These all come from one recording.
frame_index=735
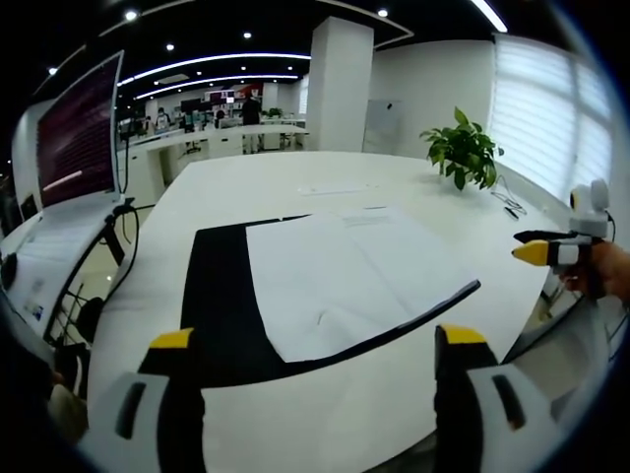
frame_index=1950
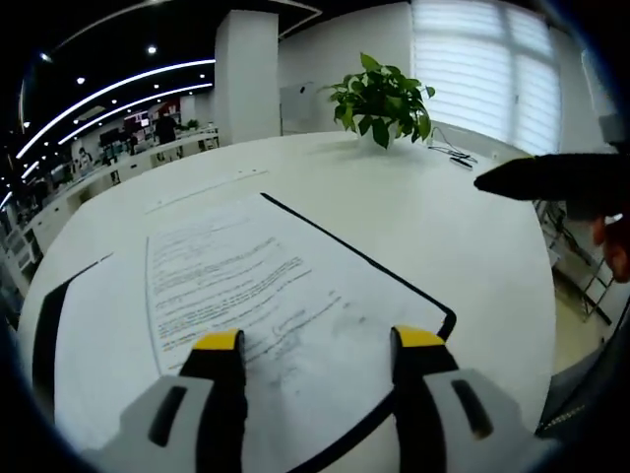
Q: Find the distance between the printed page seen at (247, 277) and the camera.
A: Somewhere near 16.0cm.
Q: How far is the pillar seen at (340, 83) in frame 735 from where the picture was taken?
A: 226.1cm, roughly.
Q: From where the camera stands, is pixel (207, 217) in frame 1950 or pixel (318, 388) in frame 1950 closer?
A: Pixel (318, 388) in frame 1950 is nearer.
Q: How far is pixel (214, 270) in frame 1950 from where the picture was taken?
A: Approximately 16.6cm.
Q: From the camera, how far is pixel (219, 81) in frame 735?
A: The depth is 477.6cm.
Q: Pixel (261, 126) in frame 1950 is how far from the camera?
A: Roughly 248.2cm.
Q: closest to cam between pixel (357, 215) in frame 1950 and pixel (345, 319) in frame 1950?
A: Pixel (345, 319) in frame 1950 is closer to the camera.
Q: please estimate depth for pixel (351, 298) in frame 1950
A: It's roughly 14.2cm from the lens.
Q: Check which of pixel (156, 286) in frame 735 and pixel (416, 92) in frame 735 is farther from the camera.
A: Pixel (416, 92) in frame 735, by depth.
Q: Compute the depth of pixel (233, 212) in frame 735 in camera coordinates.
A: Pixel (233, 212) in frame 735 sits about 45.5cm away.
